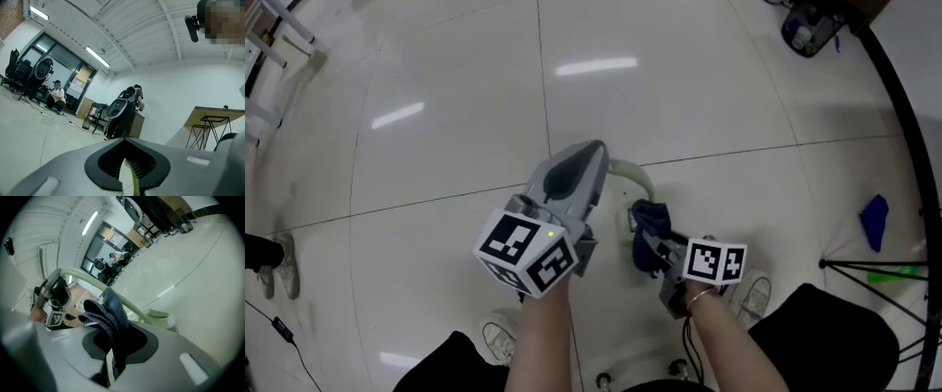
**Question:** From this vantage point, how far off is point <98, 139>?
1: 3.39 m 2: 1.13 m 3: 5.88 m 4: 1.96 m
**Answer:** 2: 1.13 m

**Question:** Of point <85, 119> and point <113, 67>, which one is farther from the camera?
1: point <113, 67> 2: point <85, 119>
**Answer:** 1: point <113, 67>

**Question:** If you measured from the camera, how much farther would point <100, 89> be than point <150, 91>?
1: 0.33 m 2: 0.71 m 3: 1.51 m
**Answer:** 3: 1.51 m

**Question:** How much distance separates the camera from point <133, 117>?
1: 0.69 m 2: 2.70 m 3: 0.35 m 4: 1.36 m
**Answer:** 4: 1.36 m

**Question:** How far does point <117, 50> lie from the point of view of this shot?
1: 1.42 m 2: 0.79 m 3: 0.44 m 4: 2.55 m
**Answer:** 4: 2.55 m

